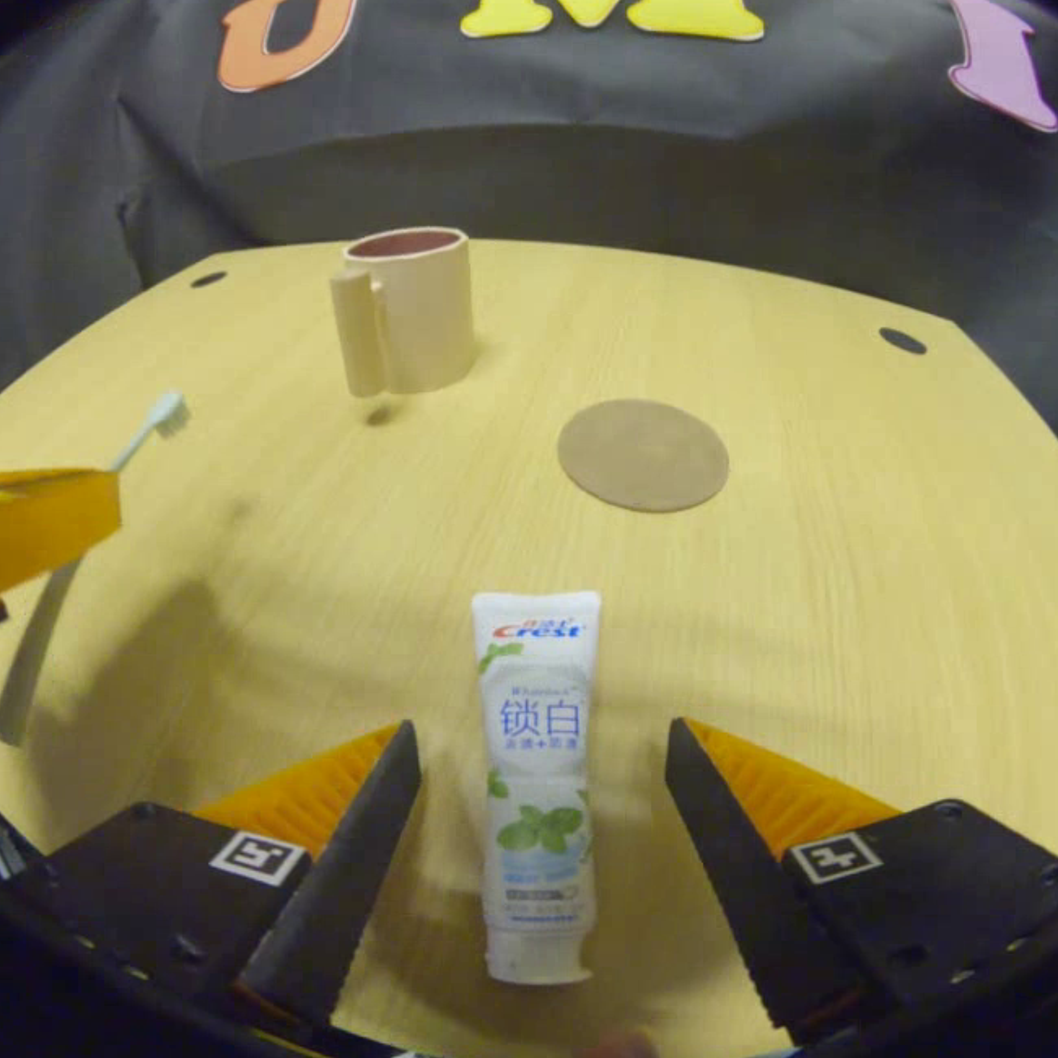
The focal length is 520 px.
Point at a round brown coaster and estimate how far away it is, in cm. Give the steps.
Location: (645, 454)
Opposite edges: (560, 434), (727, 476)
Apparent span = √((727 − 560)² + (476 − 434)²) = 172 px
Real span ≈ 9.3 cm
Depth = focal length × real span / apparent span = 520 × 9.3 / 172 = 28.1 cm
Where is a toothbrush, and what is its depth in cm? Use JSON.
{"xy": [166, 417], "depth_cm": 17.2}
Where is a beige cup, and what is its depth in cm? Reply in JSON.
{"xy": [397, 287], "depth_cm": 25.2}
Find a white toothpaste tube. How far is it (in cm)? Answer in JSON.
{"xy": [536, 629], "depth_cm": 17.4}
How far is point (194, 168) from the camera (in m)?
0.521
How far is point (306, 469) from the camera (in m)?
0.257
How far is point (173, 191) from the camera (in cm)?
55.2
